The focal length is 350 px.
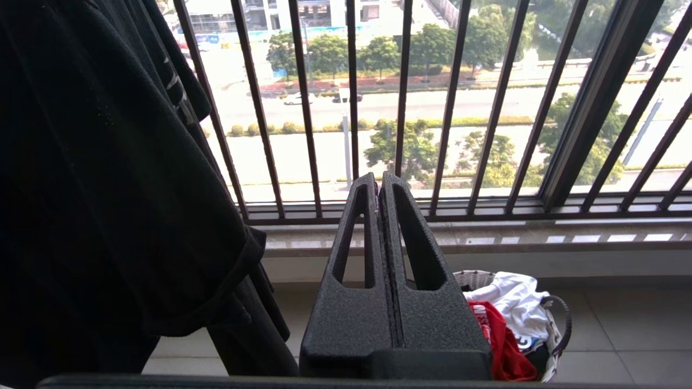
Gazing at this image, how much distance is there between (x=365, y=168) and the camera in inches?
42.48

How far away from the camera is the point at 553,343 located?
2.674 feet

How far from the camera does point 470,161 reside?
107.1 cm

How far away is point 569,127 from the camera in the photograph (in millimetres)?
1003

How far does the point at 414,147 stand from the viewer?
3.383 ft

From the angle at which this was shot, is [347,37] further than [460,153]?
No

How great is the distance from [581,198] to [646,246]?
9.24 inches

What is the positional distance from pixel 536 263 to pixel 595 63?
0.644 meters

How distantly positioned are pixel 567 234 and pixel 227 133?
43.91 inches

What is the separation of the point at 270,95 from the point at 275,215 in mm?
416

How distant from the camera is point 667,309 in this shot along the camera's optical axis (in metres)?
1.202

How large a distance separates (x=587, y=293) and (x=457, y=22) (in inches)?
42.68

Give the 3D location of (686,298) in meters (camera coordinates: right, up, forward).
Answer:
(1.206, -0.353, 1.228)

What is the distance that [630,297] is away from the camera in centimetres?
124.3

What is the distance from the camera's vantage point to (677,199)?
1146 millimetres

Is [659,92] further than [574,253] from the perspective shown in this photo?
No

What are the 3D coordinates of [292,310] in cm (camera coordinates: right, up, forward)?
(-19.0, -40.9, 128.6)

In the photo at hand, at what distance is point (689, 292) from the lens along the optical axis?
4.068 feet

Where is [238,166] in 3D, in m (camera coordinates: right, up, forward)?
(-0.333, 0.100, 1.100)

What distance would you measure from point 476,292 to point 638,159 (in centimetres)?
68.5

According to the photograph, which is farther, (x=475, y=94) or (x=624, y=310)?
(x=624, y=310)
